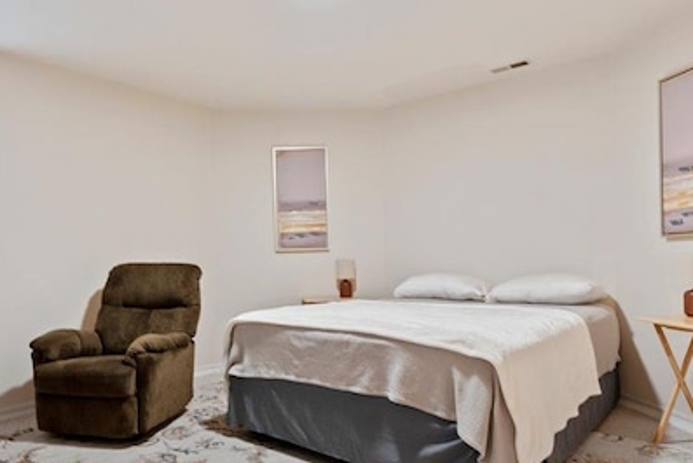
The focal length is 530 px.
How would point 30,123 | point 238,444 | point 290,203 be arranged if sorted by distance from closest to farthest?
point 238,444 < point 30,123 < point 290,203

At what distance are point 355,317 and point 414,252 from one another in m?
2.18

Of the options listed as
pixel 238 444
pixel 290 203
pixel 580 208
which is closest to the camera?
pixel 238 444

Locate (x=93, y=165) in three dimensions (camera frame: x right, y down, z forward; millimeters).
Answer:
(-1923, -504, 3785)

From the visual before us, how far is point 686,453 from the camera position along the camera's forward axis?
2898mm

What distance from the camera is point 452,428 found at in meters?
2.21

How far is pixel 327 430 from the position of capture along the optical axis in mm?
2585

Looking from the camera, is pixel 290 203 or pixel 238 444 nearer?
pixel 238 444

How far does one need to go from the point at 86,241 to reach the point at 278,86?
1966 mm

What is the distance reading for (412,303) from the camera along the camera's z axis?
3.86 metres

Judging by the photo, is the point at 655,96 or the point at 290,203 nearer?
the point at 655,96

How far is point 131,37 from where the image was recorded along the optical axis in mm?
3208

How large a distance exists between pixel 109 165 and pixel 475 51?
2805mm

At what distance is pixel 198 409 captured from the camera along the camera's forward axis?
11.2ft

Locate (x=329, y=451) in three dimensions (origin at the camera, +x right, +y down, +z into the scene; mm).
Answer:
(-96, 1096, 2571)

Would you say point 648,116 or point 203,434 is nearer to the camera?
point 203,434

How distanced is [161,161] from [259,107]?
3.50 feet

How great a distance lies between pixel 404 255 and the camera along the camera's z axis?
499 cm

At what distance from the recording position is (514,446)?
2.07 m

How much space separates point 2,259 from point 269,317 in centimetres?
188

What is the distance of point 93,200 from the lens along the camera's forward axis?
12.4 feet

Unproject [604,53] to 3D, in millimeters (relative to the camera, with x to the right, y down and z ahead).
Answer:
(1766, -1233, 4034)

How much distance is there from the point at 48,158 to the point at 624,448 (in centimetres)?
396
